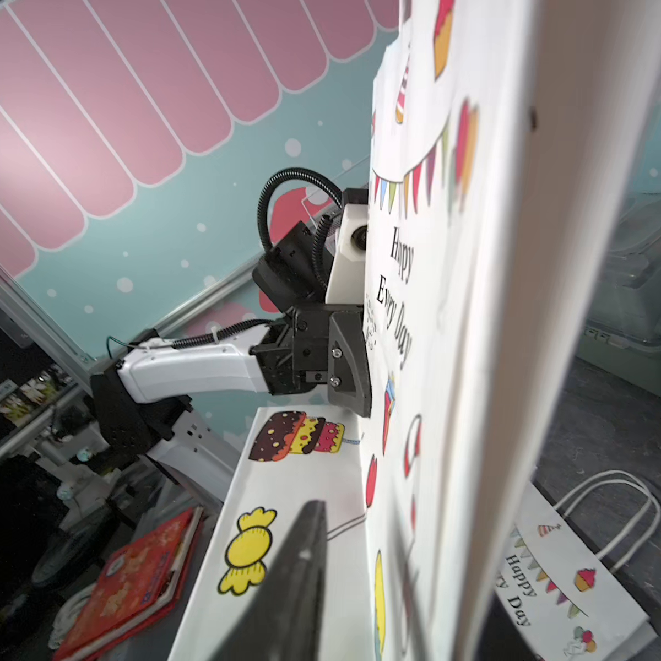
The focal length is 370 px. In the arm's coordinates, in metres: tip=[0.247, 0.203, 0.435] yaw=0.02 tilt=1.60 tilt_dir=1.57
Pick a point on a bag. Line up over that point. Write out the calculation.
Bag: pixel (574, 613)
Where the gripper would land: (393, 556)
Offset right in the image ≈ 0.028 m
Offset up in the image ≈ 0.172 m (measured in the arm's xy plane; from this camera angle, the point appears below the landing spot)
Image right, in the arm's axes = (cos(yaw), sin(yaw)) = (cos(0.02), sin(0.02)) = (1.000, 0.020)
Image up, in the arm's axes = (-sin(yaw), cos(yaw)) = (-0.020, 1.000)
Move = offset right * image right + offset up * image up = 0.028 * (1.000, 0.020) + 0.172 * (-0.020, 1.000) = (0.025, 0.173) m
Target = tip + move = (0.247, 0.203) + (0.025, 0.173) = (0.272, 0.376) m
Length of the move = sqrt(0.025^2 + 0.173^2) = 0.175 m
Lined up before moving (within 0.02 m)? 0.175 >= 0.02, so no
